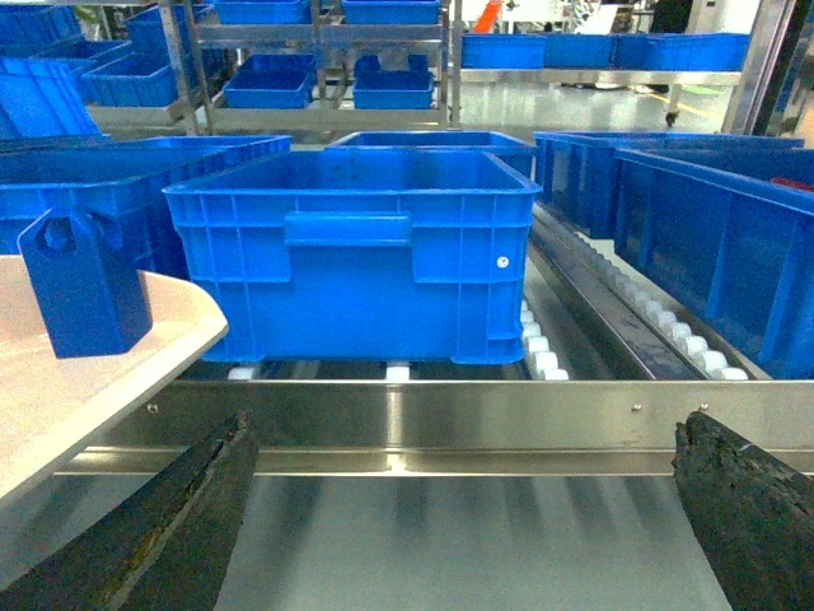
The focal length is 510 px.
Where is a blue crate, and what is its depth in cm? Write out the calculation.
Position in the image: (394, 247)
Edges: (186, 253), (525, 257)
Span in pixels = √((525 − 186)² + (257 − 253)²) = 339 px
Actual span ≈ 29.7 cm
Depth = focal length × actual span / span in pixels = 510 × 29.7 / 339 = 44.7 cm
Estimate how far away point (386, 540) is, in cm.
72.2
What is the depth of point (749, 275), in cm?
50.5
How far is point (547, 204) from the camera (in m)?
1.138
